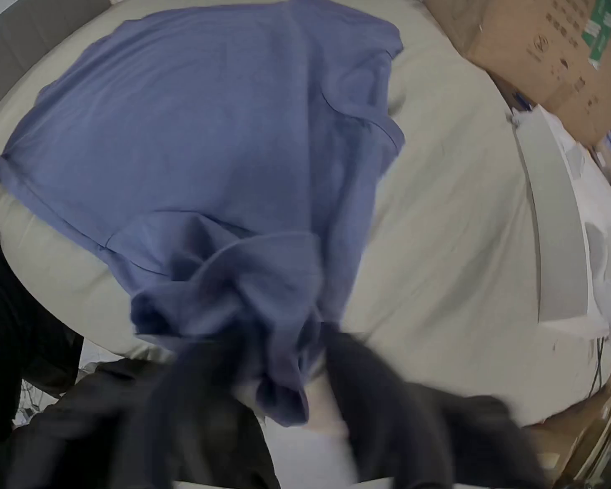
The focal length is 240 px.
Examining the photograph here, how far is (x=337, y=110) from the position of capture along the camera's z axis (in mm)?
191

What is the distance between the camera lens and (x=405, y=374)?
0.140 metres

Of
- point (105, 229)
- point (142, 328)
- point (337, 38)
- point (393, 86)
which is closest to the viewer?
point (142, 328)

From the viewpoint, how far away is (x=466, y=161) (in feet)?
0.638

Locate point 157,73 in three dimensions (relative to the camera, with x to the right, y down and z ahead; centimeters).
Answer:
(-17.8, -21.2, 20.1)

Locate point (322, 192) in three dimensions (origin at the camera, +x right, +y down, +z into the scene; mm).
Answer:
(12, -36, 164)

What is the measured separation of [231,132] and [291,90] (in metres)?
0.079

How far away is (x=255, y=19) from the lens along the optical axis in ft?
0.866

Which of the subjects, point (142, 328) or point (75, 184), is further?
point (75, 184)

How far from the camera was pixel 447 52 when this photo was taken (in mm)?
298

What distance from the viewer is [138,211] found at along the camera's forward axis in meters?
0.148

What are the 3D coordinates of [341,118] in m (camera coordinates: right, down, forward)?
(0.034, -0.109, 0.189)

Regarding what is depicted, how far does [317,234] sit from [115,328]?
16.7 cm

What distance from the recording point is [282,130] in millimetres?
177

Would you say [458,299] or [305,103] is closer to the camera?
[458,299]

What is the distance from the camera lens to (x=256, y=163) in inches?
6.56

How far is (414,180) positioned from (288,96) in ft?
0.450

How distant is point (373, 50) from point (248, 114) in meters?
0.223

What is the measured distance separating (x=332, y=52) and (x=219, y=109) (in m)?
0.173

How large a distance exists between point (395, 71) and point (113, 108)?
344mm

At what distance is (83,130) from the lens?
166mm

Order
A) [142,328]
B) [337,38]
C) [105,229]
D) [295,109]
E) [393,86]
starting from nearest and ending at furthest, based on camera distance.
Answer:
[142,328], [105,229], [295,109], [393,86], [337,38]

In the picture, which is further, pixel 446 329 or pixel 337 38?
pixel 337 38
